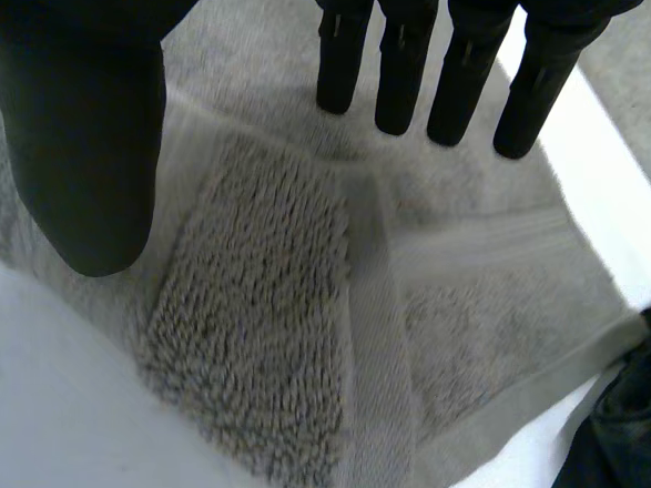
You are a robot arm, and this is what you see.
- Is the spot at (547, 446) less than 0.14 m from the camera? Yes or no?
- No.
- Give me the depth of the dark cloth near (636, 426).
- About 0.18 m.
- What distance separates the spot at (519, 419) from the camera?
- About 0.19 m.
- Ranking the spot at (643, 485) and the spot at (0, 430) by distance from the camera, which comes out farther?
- The spot at (643, 485).
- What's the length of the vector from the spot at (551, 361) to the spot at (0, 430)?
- About 0.22 m.
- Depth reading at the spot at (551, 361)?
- About 0.22 m.
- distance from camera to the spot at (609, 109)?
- About 0.50 m.
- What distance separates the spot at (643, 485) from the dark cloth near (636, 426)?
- About 0.03 m.
